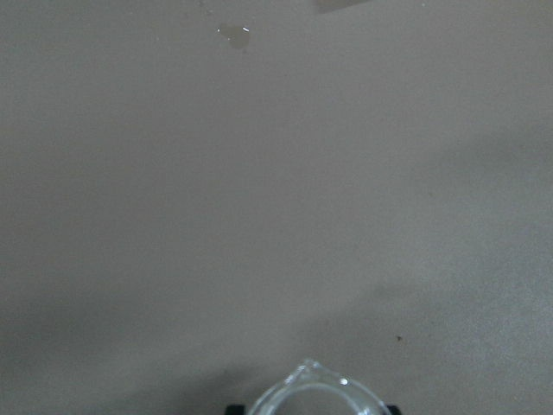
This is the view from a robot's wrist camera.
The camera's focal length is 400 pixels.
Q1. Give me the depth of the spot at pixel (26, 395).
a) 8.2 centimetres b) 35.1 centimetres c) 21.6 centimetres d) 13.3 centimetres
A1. c

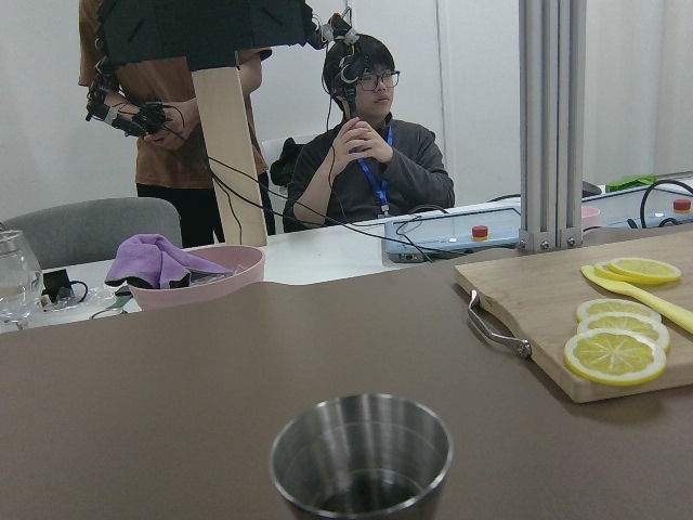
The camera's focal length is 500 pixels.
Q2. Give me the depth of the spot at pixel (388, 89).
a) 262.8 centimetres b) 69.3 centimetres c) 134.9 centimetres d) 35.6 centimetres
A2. c

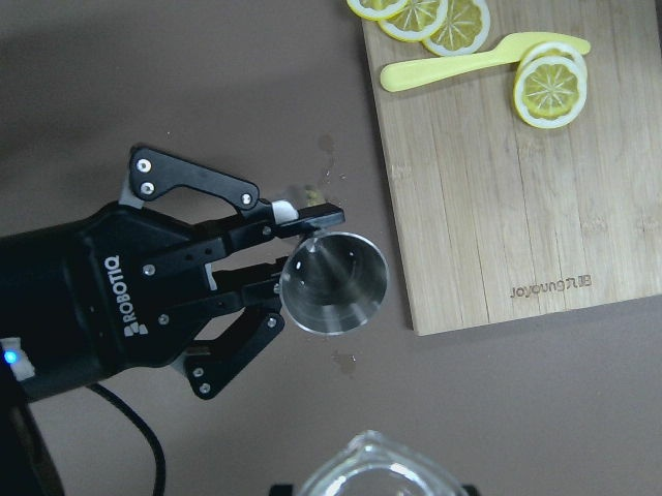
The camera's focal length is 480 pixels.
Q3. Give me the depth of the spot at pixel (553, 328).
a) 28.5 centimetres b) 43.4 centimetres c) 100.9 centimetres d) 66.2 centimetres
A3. b

